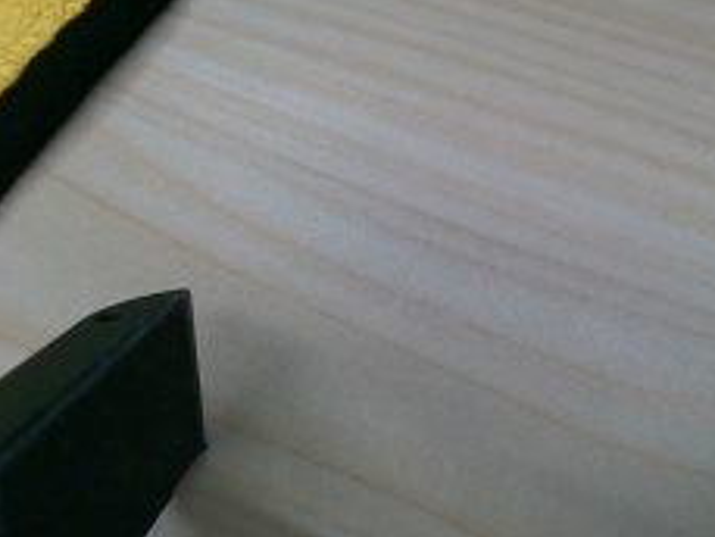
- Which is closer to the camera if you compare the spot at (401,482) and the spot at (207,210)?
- The spot at (401,482)
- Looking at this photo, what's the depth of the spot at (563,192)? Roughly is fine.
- 11 cm
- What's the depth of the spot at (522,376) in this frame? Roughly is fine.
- 10 cm
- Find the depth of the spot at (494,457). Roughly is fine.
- 10 cm
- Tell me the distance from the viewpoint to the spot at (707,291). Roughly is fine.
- 10 cm
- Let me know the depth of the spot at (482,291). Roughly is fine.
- 11 cm
